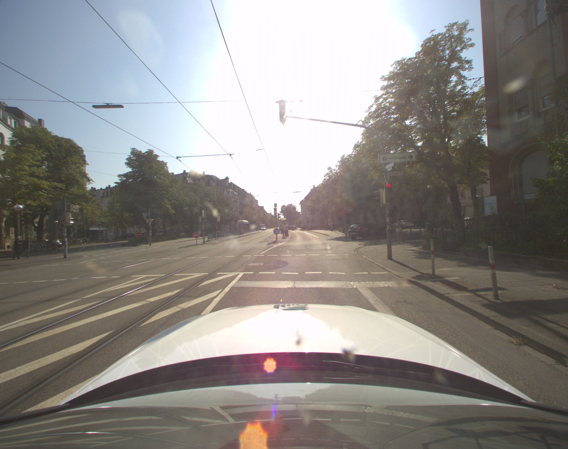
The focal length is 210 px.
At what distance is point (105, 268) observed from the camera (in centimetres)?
925

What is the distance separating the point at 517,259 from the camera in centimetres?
595

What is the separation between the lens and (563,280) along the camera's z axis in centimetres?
437

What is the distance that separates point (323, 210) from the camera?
191 feet

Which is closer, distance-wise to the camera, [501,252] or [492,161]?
[501,252]

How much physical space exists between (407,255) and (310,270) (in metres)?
4.56

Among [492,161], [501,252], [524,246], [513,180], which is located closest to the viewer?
[524,246]

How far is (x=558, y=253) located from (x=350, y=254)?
626 centimetres

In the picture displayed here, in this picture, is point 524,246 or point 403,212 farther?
point 403,212

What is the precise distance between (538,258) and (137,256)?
18035 mm

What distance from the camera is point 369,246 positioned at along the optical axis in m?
13.4

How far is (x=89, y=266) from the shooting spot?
1028 centimetres

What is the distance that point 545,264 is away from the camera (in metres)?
5.31

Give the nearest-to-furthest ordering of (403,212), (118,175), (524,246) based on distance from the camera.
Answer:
(524,246), (118,175), (403,212)

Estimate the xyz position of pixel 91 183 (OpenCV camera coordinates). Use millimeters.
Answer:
(-29006, -5788, 31393)

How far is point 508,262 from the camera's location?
20.1 feet

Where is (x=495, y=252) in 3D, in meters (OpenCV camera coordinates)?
(6.43, 0.89, 6.58)

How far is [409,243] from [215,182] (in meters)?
71.0

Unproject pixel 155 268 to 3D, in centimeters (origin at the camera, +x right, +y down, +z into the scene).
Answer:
(-524, 177, 839)

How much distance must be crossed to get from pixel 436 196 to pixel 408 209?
1451cm

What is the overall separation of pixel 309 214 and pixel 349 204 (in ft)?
158

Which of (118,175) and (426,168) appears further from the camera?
(118,175)

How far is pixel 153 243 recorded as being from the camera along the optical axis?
90.4 feet
